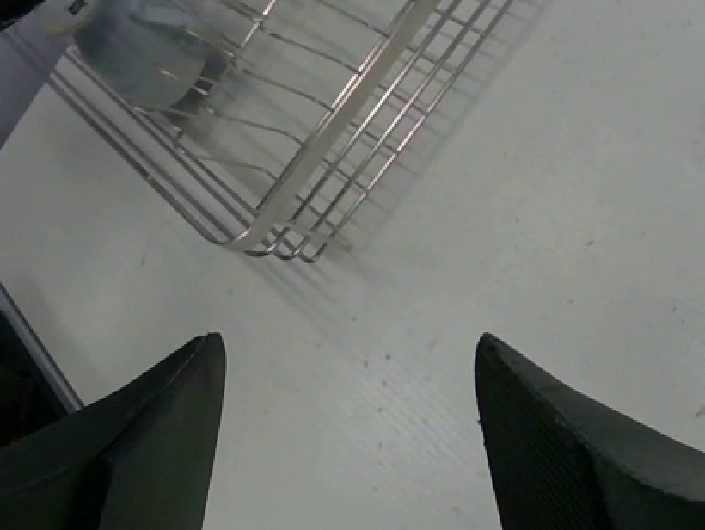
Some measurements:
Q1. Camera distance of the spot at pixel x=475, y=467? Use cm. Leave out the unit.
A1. 36.3

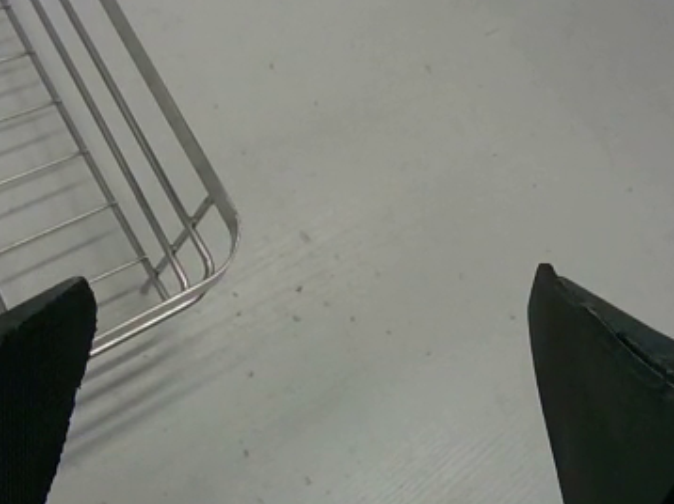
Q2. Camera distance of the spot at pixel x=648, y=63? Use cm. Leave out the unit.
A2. 51.4

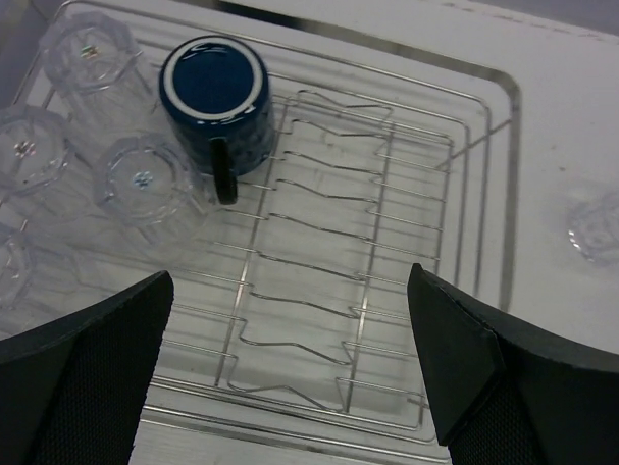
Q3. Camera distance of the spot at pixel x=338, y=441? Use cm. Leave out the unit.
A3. 33.4

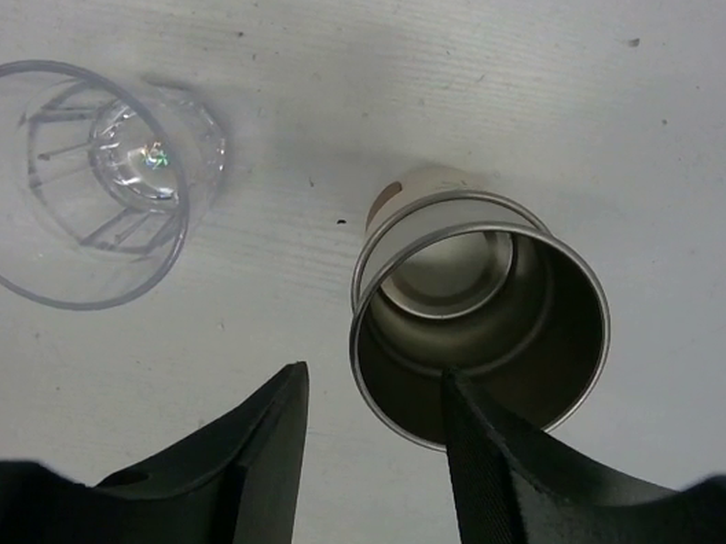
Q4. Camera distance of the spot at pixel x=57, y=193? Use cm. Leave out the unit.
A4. 26.1

